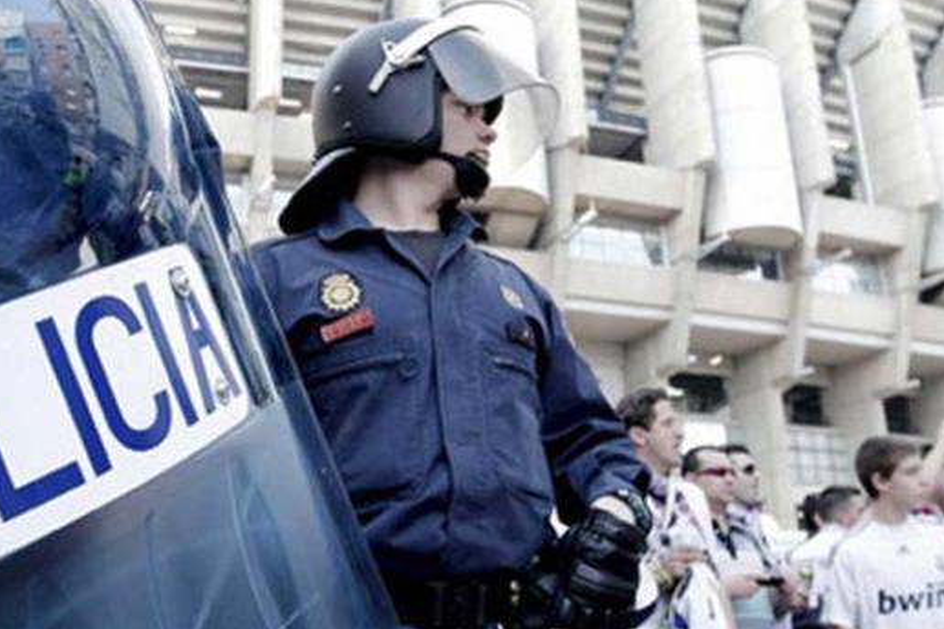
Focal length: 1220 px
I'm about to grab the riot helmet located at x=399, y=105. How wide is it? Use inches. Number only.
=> 10.1
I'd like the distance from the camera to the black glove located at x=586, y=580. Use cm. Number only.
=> 135.3
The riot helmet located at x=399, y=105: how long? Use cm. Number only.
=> 36.2
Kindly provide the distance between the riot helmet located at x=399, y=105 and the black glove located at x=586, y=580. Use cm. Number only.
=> 64.1
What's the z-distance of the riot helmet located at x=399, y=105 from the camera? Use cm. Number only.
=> 159.1
